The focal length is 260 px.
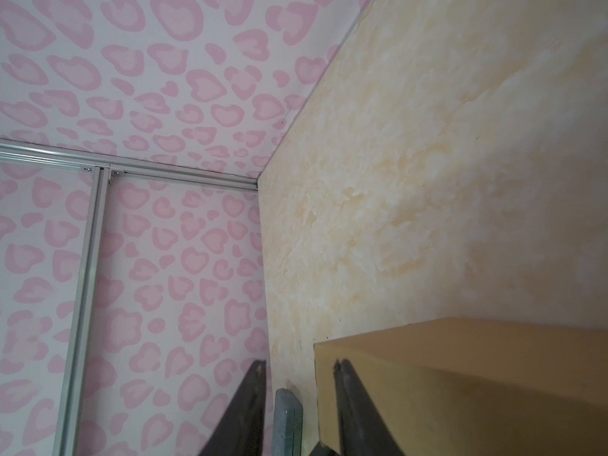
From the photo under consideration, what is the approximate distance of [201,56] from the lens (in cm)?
44.4

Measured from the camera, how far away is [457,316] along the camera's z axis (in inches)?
9.46

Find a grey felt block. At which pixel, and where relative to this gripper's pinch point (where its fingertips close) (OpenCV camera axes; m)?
(287,418), offset (-0.027, 0.272, 0.364)

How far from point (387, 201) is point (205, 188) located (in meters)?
0.60

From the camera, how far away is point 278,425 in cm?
48.3

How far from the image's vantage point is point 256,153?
708 millimetres

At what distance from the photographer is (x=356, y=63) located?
388mm

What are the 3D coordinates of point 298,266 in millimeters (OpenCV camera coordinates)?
(-11, 73, 511)

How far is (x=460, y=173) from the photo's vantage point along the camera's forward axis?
0.24m

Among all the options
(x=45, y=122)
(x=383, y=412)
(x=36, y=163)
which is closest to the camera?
(x=383, y=412)

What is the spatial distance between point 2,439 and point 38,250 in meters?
0.33

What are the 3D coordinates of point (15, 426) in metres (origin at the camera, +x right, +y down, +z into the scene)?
(-0.532, 0.342, 0.454)

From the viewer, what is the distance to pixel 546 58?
19.4 cm

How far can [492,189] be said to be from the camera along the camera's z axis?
220 millimetres

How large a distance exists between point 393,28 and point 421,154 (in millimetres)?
168

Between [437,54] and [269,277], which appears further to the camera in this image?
[269,277]

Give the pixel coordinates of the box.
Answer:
[508,395]

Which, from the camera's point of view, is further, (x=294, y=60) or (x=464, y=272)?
(x=294, y=60)

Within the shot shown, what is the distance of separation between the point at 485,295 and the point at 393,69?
0.862ft
